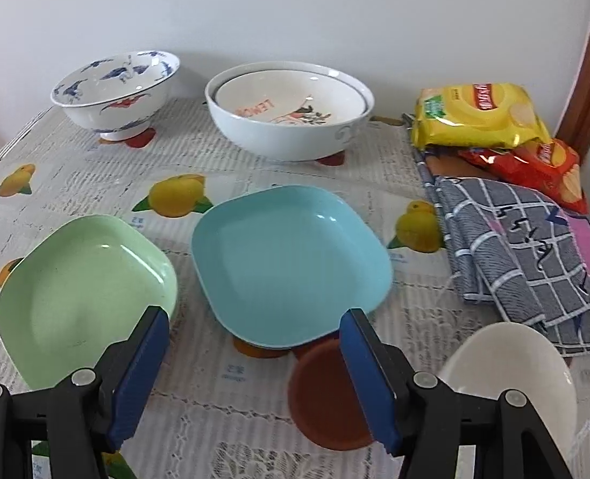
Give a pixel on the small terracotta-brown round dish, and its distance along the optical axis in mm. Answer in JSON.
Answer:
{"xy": [321, 401], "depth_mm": 187}

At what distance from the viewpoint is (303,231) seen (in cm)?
29.3

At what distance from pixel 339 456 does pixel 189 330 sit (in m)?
0.141

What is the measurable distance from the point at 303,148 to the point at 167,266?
18.0 cm

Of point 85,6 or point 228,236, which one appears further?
point 85,6

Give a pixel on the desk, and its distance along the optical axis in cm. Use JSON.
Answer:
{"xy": [194, 406], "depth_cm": 19.4}

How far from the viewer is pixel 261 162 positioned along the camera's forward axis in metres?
0.369

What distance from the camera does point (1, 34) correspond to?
13.47 inches

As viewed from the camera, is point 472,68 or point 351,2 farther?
point 472,68

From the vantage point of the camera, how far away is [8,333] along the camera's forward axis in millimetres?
176

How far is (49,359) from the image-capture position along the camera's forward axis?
0.187m

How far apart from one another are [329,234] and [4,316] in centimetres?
28.8

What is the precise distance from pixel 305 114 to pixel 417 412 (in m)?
0.413

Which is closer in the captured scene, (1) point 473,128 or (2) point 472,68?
(1) point 473,128

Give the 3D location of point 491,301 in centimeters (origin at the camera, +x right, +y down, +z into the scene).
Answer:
(17.6, 5.5, 25.4)

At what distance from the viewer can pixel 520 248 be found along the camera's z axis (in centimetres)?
27.6

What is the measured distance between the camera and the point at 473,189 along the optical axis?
0.985 feet

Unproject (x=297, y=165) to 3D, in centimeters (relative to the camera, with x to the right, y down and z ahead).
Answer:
(0.4, -8.3, 36.8)

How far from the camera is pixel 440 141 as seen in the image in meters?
0.375

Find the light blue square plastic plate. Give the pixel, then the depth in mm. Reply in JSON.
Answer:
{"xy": [291, 261], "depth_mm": 275}
